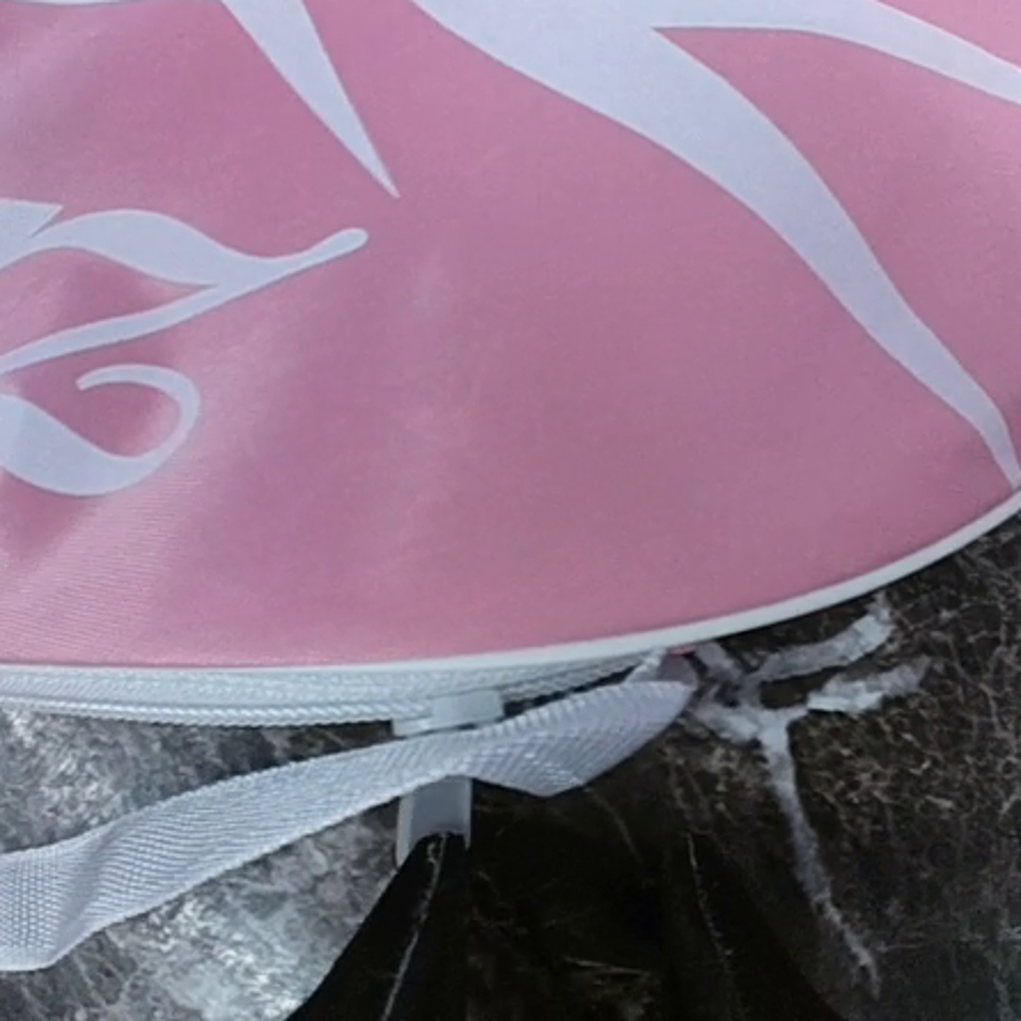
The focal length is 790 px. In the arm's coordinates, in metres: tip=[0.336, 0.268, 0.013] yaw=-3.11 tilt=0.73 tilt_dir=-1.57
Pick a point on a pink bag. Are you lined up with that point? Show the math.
Pink bag: at (423, 322)
Going straight down, the gripper lands at: (564, 864)
Offset right in the picture ≈ -0.018 m
Offset up in the picture ≈ 0.069 m
Picture right, in the arm's axes = (cos(yaw), sin(yaw)) = (cos(-3.11), sin(-3.11)) = (-1.000, -0.032)
Picture up, in the arm's axes = (-sin(yaw), cos(yaw)) = (0.032, -1.000)
Move = offset right × picture right + offset up × picture up = -0.018 × (-1.000, -0.032) + 0.069 × (0.032, -1.000) = (0.020, -0.068) m
Goal = tip + move = (0.336, 0.268) + (0.020, -0.068) = (0.356, 0.200) m
Length of the move = √(0.020² + (-0.068)²) = 0.071 m
Lined up (within 0.02 m)? 0.071 ≥ 0.02, so no
